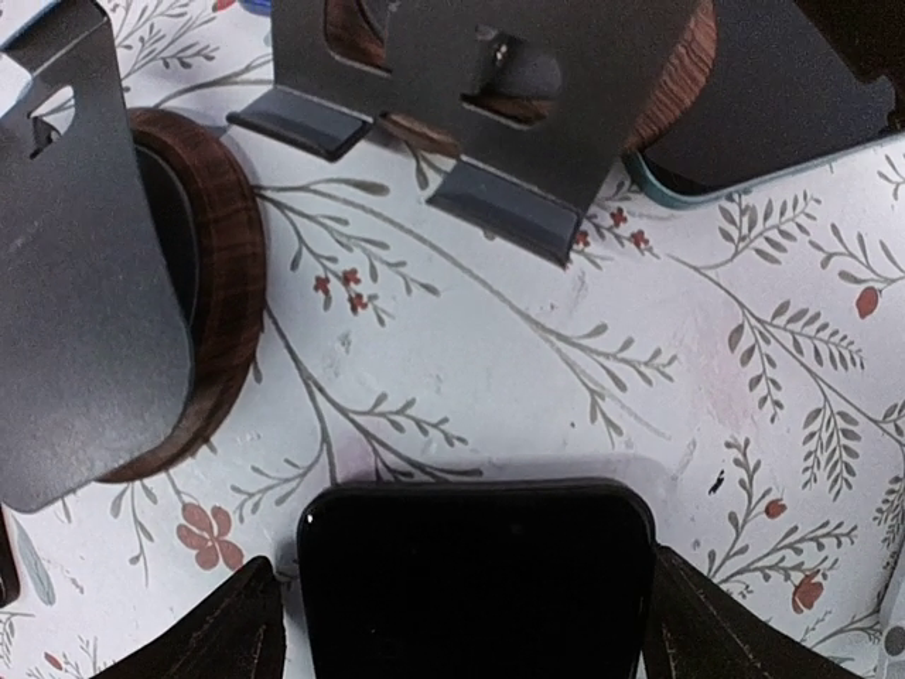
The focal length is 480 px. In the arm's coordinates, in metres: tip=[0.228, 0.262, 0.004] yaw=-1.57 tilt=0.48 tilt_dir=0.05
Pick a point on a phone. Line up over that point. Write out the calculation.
Phone: pixel (488, 580)
Where the gripper would land: (461, 582)
Offset right in the image ≈ 0.006 m
Offset up in the image ≈ 0.003 m
Image right, in the arm's axes = (cos(yaw), sin(yaw)) = (cos(-1.57), sin(-1.57)) = (0.001, -1.000)
Image up, in the arm's axes = (-sin(yaw), cos(yaw)) = (1.000, 0.001)
Move = offset right × image right + offset up × image up = 0.006 × (0.001, -1.000) + 0.003 × (1.000, 0.001) = (0.003, -0.006) m
Goal = tip + move = (0.228, 0.262) + (0.003, -0.006) = (0.231, 0.256) m
Distance to move = √(0.003² + (-0.006)²) = 0.007 m
Lined up already (within 0.02 m)? 0.007 < 0.02, so yes
